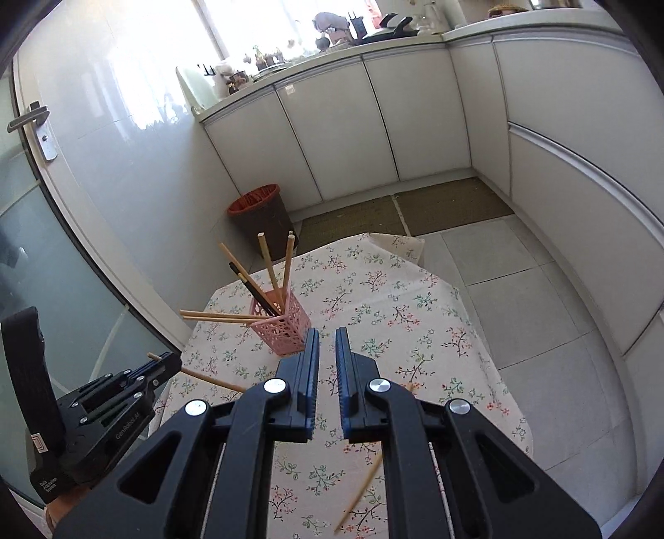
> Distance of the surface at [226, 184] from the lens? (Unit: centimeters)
about 114.1 cm
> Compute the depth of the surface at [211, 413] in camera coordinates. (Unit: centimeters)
about 6.3 cm
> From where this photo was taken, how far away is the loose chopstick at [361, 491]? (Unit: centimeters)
about 23.4 cm
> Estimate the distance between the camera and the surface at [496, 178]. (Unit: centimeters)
about 85.5 cm
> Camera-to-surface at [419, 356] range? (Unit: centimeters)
about 35.5 cm
